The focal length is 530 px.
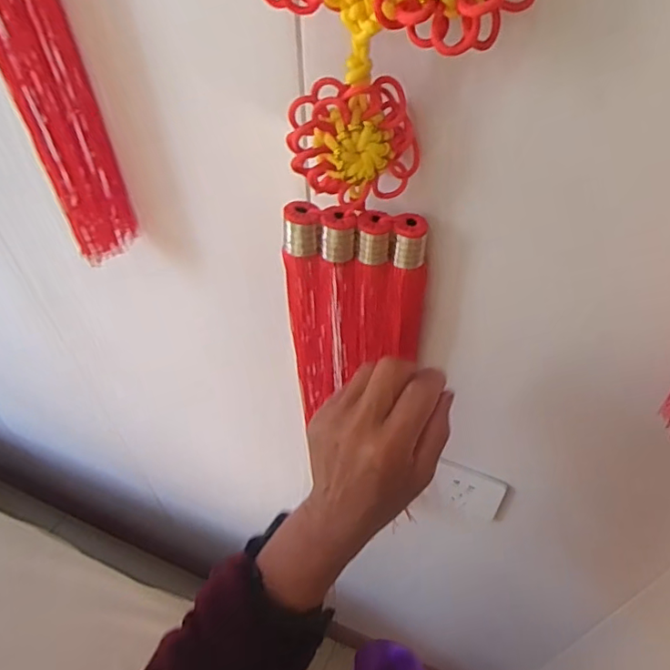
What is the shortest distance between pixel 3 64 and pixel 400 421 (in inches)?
13.31

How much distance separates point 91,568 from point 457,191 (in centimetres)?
98.8

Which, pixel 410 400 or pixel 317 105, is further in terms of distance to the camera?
pixel 410 400

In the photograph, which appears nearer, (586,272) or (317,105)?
(317,105)

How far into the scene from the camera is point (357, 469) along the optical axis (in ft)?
1.03

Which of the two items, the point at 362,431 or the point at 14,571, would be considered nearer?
the point at 362,431

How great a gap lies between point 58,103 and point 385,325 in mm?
280

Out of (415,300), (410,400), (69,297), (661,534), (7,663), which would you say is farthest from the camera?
(7,663)

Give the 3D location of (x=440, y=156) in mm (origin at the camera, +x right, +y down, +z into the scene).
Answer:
(66, -109, 319)

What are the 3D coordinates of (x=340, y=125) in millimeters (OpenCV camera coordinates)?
(5, -113, 289)

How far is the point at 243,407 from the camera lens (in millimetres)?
931

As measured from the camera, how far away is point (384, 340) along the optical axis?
0.41 metres

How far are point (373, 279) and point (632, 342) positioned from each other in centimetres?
18.6

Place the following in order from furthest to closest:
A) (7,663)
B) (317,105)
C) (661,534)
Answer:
(7,663), (661,534), (317,105)

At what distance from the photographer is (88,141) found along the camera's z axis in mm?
440

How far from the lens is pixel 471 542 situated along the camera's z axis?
0.65m

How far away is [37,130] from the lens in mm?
407

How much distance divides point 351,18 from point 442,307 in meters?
0.20

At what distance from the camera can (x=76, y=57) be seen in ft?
1.33

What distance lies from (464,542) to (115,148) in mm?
577

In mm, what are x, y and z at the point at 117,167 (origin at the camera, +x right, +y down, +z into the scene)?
(-174, -137, 468)

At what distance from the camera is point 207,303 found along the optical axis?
0.85 metres

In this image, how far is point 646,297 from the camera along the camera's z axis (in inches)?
12.41
